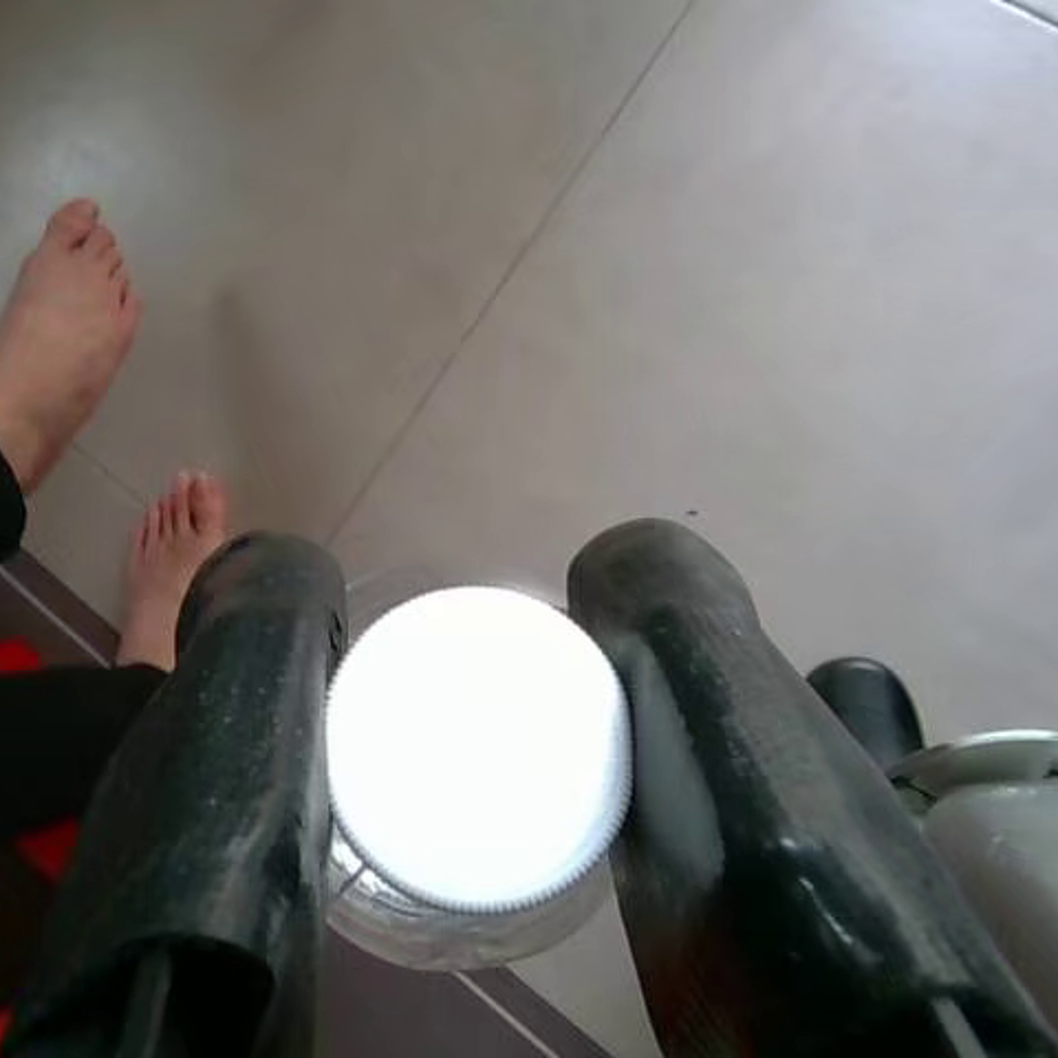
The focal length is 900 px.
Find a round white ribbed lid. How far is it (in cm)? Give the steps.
Pixel: (477, 746)
Edges: (478, 587), (478, 913)
Apparent size = 913 - 587 = 326 px
Real size ≈ 2.7 cm
Depth = focal length * real size / apparent size = 900 * 2.7 / 326 = 7.5 cm
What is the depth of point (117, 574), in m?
0.76
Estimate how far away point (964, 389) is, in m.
0.56
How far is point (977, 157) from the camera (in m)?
0.55
